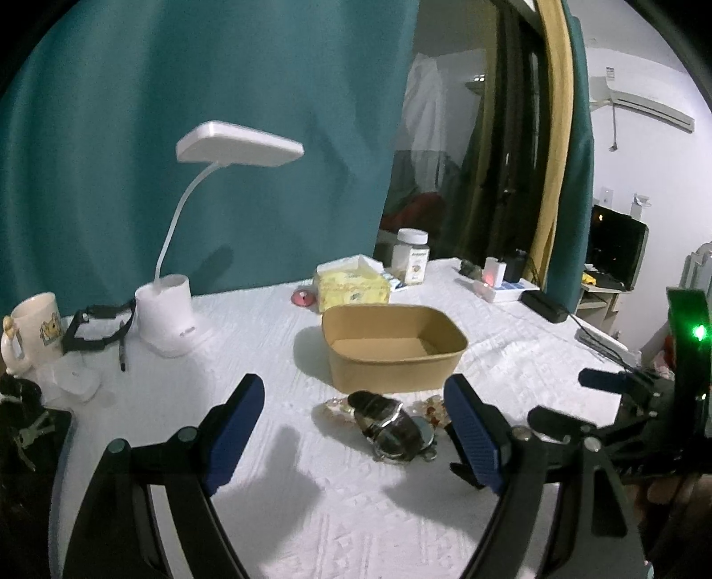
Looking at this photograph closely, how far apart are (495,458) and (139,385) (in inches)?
13.42

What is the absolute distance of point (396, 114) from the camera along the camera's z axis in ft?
1.389

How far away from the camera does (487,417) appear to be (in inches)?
3.15

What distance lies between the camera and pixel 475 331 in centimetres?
43.4

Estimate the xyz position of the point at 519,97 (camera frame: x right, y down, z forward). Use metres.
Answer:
(0.756, -0.937, 0.797)

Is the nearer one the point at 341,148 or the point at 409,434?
the point at 409,434

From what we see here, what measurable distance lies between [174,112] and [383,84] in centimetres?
36.3

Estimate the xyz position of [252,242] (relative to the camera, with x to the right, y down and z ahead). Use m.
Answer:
(-0.179, -0.109, 0.458)

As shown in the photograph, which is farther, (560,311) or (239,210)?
(560,311)

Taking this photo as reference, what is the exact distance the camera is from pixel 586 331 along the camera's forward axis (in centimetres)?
43.0

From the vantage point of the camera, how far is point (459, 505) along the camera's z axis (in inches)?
6.65

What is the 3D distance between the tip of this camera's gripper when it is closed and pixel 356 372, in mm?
142

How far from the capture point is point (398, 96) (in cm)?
40.3

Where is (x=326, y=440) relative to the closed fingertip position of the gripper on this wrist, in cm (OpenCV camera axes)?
(-2.4, 9.1, 9.9)

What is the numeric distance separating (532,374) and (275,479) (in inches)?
14.07

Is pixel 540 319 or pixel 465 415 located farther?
pixel 540 319

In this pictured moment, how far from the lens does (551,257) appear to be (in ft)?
3.165

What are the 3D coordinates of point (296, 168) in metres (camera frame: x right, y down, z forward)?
(-0.095, -0.227, 0.412)

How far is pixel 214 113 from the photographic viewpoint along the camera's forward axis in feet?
0.983

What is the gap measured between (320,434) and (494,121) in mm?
1467

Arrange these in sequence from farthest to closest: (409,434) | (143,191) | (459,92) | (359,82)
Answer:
(459,92) → (359,82) → (143,191) → (409,434)

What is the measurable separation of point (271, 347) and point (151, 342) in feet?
0.572

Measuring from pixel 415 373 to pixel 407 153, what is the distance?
140.0cm

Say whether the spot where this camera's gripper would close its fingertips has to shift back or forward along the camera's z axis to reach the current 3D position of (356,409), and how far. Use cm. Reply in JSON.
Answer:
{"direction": "forward", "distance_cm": 7.5}

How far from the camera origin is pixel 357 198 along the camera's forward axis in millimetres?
498

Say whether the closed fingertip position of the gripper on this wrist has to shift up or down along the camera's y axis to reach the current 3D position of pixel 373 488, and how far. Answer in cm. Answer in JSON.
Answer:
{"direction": "down", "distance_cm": 11.6}

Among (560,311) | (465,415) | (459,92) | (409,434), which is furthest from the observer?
(459,92)
